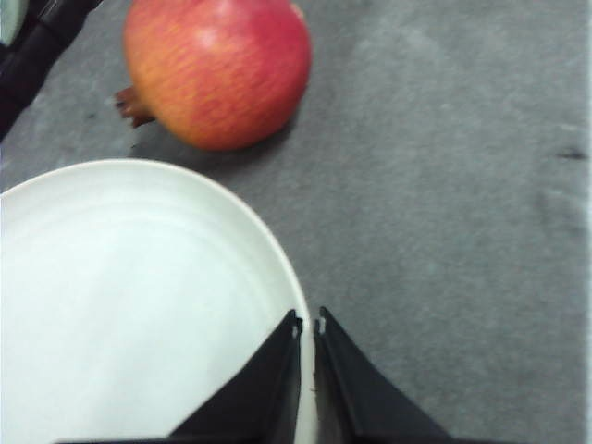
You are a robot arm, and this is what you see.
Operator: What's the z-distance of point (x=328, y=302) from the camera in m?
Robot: 0.172m from the camera.
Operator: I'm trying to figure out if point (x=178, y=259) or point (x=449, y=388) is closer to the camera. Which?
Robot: Point (x=449, y=388) is closer to the camera.
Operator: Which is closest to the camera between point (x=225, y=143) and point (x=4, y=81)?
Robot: point (x=225, y=143)
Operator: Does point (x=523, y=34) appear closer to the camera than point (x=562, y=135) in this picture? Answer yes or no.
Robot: no
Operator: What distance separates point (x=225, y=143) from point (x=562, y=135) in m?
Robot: They're about 0.147m apart.
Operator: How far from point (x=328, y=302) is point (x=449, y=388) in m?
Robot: The distance is about 0.054m.
